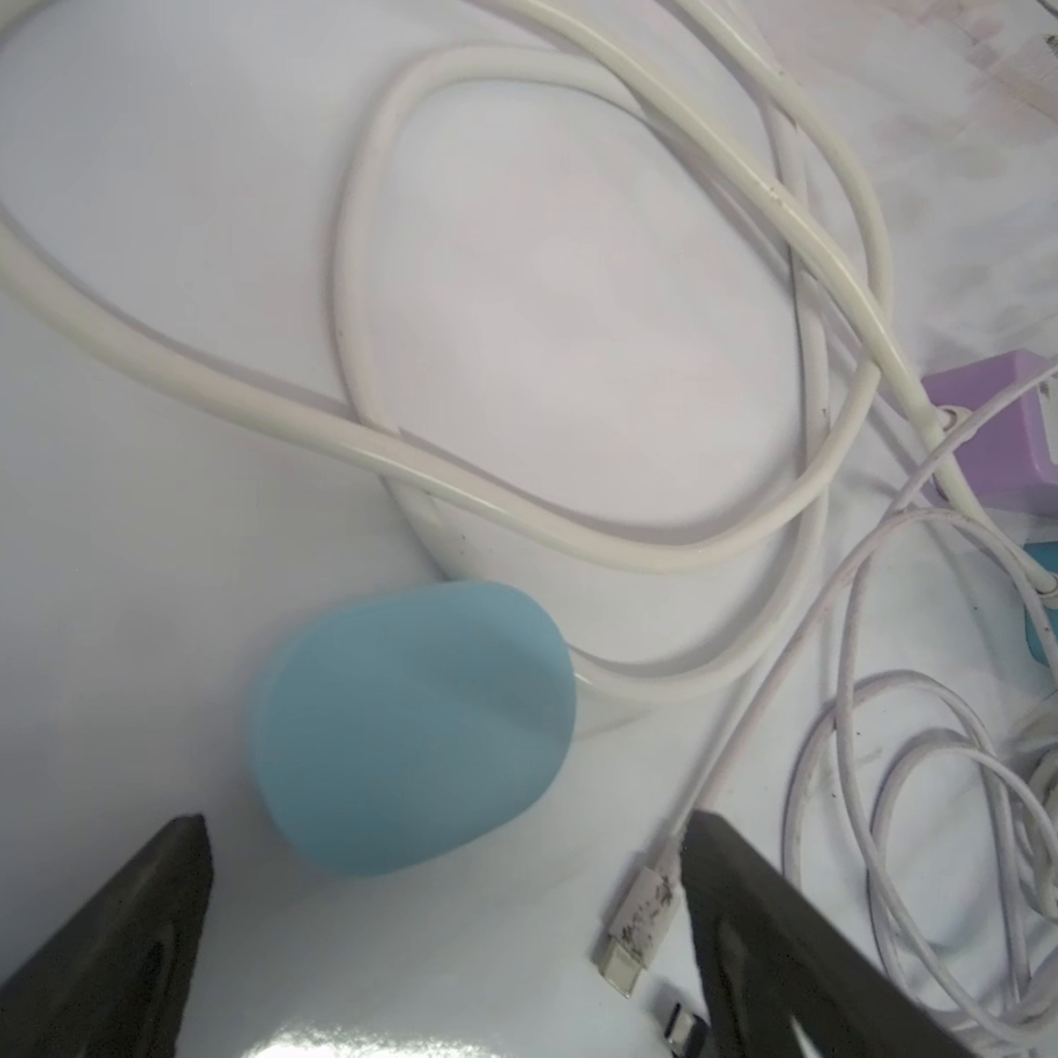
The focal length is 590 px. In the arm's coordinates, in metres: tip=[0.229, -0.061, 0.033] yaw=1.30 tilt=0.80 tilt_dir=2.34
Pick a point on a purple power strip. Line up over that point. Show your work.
Purple power strip: at (1036, 460)
Going straight down, the gripper lands at: (445, 848)
Gap right in the image ≈ 0.224 m
Gap up in the image ≈ 0.089 m
Image right, in the arm's axes = (cos(yaw), sin(yaw)) = (cos(1.30), sin(1.30)) = (0.267, 0.964)
Image up, in the arm's axes = (-sin(yaw), cos(yaw)) = (-0.964, 0.267)
Move = gap right × image right + gap up × image up = 0.224 × (0.267, 0.964) + 0.089 × (-0.964, 0.267) = (-0.026, 0.240) m
Goal = tip + move = (0.229, -0.061) + (-0.026, 0.240) = (0.203, 0.179) m
Distance to move = √((-0.026)² + 0.240²) = 0.241 m
Lined up before the move (within 0.02 m)? 0.241 ≥ 0.02, so no
